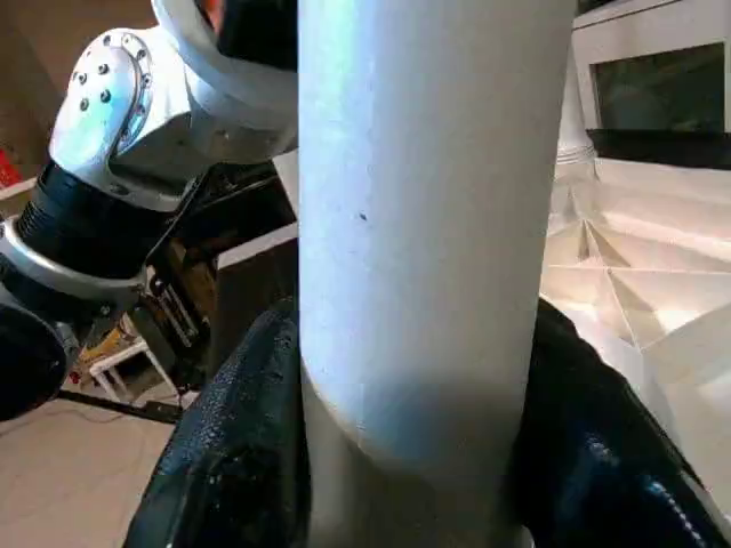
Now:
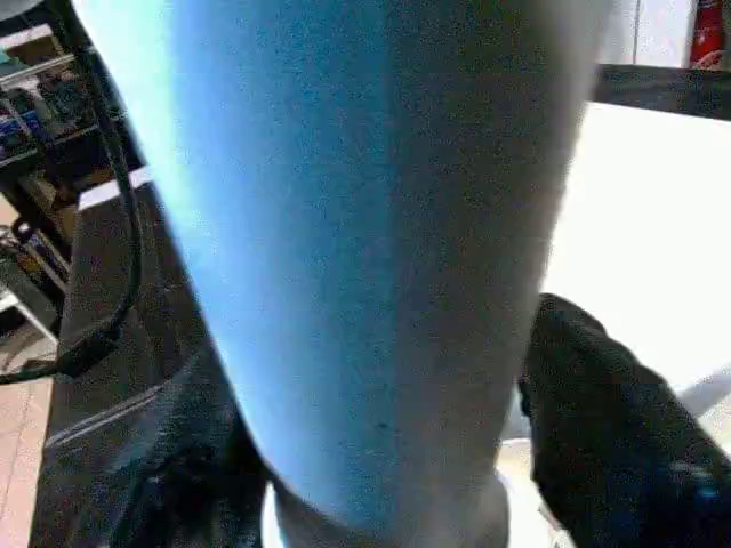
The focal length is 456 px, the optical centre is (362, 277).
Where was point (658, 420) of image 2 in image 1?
on the gripper
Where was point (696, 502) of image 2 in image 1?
on the gripper
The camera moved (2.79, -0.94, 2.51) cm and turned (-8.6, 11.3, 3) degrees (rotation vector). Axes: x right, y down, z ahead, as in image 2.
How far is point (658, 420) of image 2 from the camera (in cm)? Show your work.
Same point in image 1: it moves with the camera, so can't triangulate
Depth ≈ 6.0 cm
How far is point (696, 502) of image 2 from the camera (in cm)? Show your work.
Same point in image 1: it moves with the camera, so can't triangulate
Depth ≈ 5.3 cm
